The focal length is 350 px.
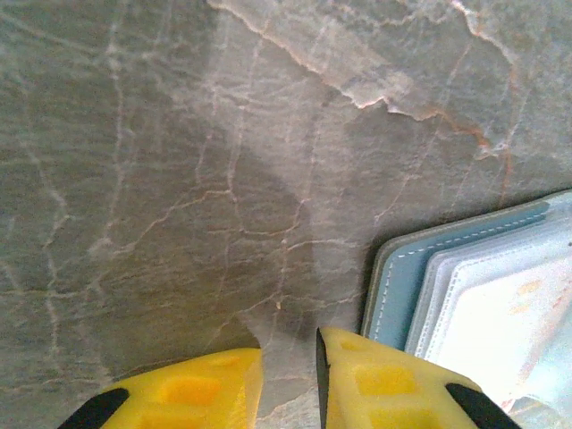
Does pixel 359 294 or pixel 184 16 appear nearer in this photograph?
pixel 184 16

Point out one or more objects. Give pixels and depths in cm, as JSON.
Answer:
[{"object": "pale card", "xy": [527, 299], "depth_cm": 11.0}]

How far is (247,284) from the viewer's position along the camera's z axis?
0.079 m

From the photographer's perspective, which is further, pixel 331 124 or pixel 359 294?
pixel 359 294

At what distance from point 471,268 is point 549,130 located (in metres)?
0.044

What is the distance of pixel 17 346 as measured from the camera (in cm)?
6.5

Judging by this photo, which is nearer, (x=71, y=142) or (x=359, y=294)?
(x=71, y=142)

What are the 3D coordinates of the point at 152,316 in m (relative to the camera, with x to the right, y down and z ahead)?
(-0.027, 0.021, 0.073)

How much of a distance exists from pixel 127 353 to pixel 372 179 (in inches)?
2.57

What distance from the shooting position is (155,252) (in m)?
0.066

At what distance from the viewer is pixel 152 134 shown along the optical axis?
0.185 ft

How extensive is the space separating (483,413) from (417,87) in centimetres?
6.0

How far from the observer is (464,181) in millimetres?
90

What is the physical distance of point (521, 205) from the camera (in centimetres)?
9.9

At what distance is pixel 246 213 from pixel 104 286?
0.099ft

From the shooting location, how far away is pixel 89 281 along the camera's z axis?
64 millimetres

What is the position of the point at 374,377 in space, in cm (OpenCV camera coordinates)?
(1.9, 3.3, 7.0)

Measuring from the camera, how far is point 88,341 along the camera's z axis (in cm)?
7.0
